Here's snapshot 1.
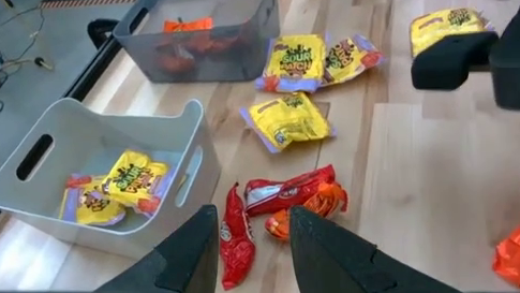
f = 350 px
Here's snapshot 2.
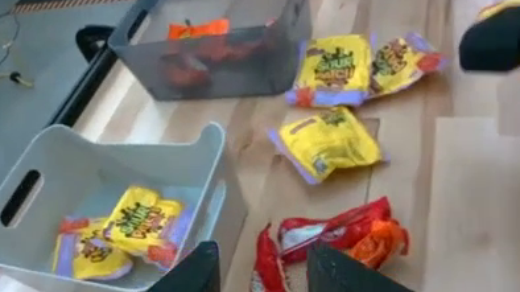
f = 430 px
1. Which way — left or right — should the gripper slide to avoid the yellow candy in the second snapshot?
right
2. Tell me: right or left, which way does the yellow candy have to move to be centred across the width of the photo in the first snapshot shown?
left
